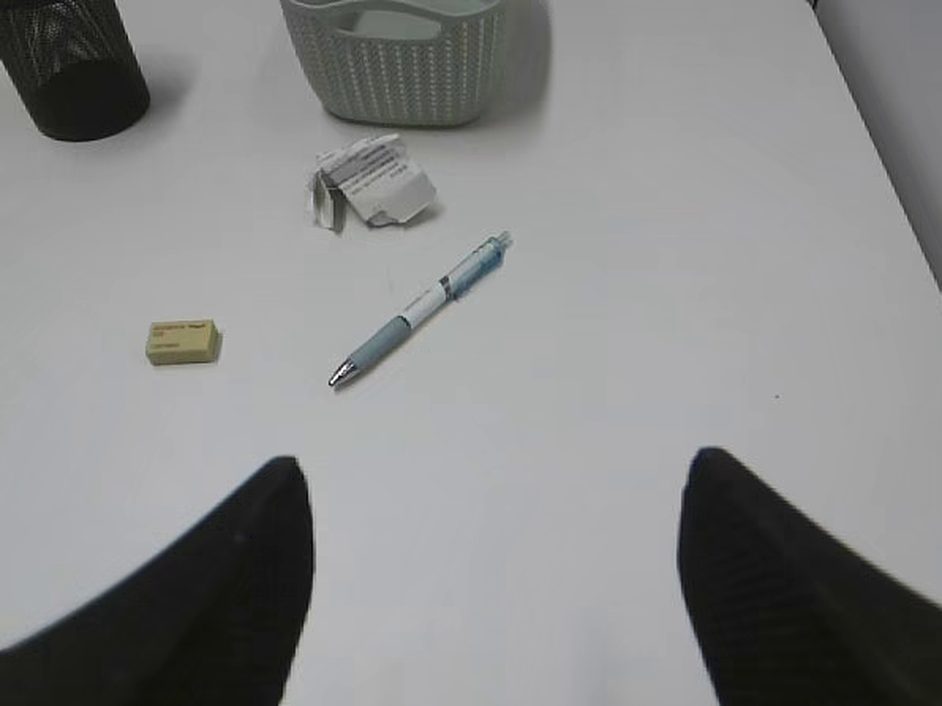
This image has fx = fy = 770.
Find which of the basket at [384, 62] and the pale blue pen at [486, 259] is closer to the robot's fingertips. Answer in JSON.
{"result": "pale blue pen"}
Which direction and how far sideways to align the fingertips with the eraser in inches? Answer in JSON. Use signs: + is right.
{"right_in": -6.5}
In the direction the gripper is pointing, how far off is the eraser in inches? Answer in JSON.
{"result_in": 10.8}
